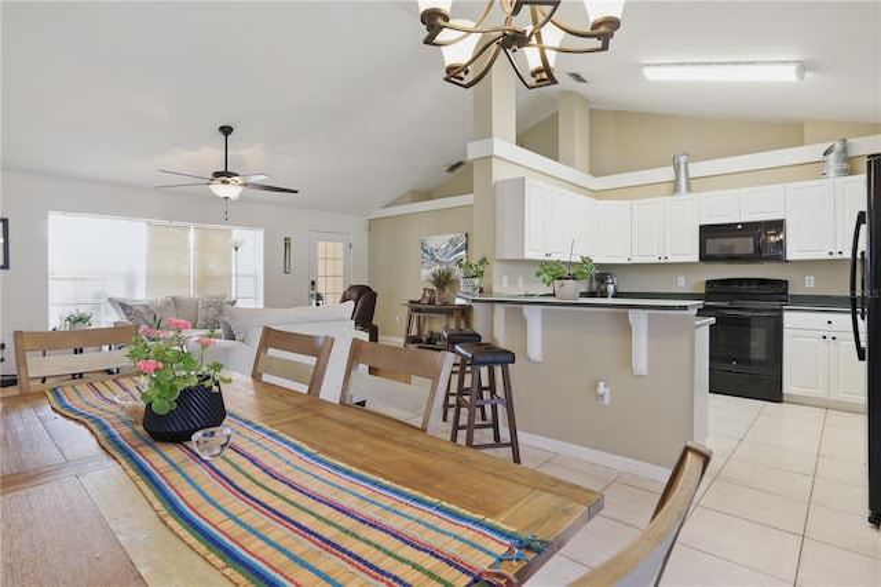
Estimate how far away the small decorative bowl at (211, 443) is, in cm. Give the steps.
Edges: (191, 440), (231, 440)
Real size: about 9.7 cm
Apparent size = 231 - 191 = 40 px
Focal length: about 450 px
Distance from the camera = focal length * real size / apparent size = 450 * 9.7 / 40 = 109.1 cm
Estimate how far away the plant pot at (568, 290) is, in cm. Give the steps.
Edges: (553, 289), (580, 289)
Real size: about 18.5 cm
Apparent size = 580 - 553 = 27 px
Distance from the camera = focal length * real size / apparent size = 450 * 18.5 / 27 = 308.3 cm
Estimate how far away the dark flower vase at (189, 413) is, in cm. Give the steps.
Edges: (145, 431), (224, 399)
Real size: about 22.0 cm
Apparent size = sqrt((224 - 145)^2 + (431 - 399)^2) = 85 px
Distance from the camera = focal length * real size / apparent size = 450 * 22.0 / 85 = 116.5 cm
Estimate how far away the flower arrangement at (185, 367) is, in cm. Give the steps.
Edges: (135, 370), (217, 340)
Real size: about 22.8 cm
Apparent size = sqrt((217 - 135)^2 + (370 - 340)^2) = 87 px
Distance from the camera = focal length * real size / apparent size = 450 * 22.8 / 87 = 117.9 cm
